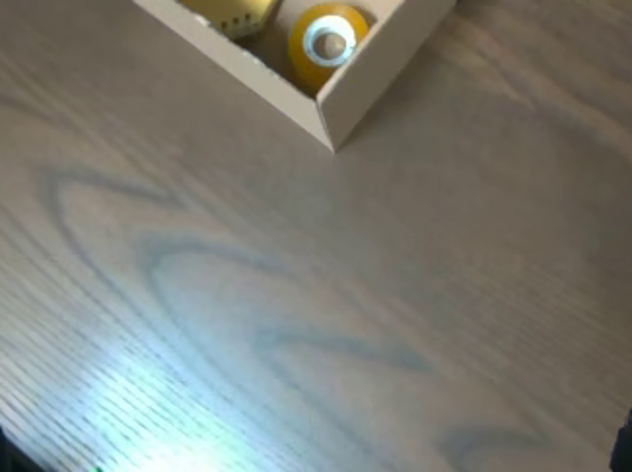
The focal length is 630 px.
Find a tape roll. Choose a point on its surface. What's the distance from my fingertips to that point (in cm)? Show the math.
Where the fingertips would meet: at (300, 459), depth ≈ 9.5 cm
Tape roll: at (331, 28), depth ≈ 42.3 cm
Ahead = object depth − fingertip depth = 42.3 − 9.5 = 32.8 cm
Right of the fingertips ≈ 2.0 cm
Down from the fingertips ≈ -16.9 cm
Straight-line distance = √(ahead² + right² + down²) = √(32.8² + 2.0² + (-16.9)²) = 37.0 cm
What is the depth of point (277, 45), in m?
0.44
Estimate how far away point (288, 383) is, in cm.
41.1
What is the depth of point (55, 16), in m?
0.47
